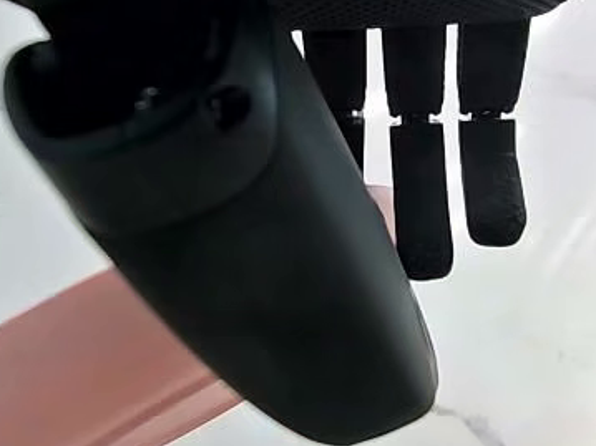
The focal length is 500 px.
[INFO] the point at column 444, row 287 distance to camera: 573mm
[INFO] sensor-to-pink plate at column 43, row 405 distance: 161mm
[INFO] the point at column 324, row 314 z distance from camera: 69mm
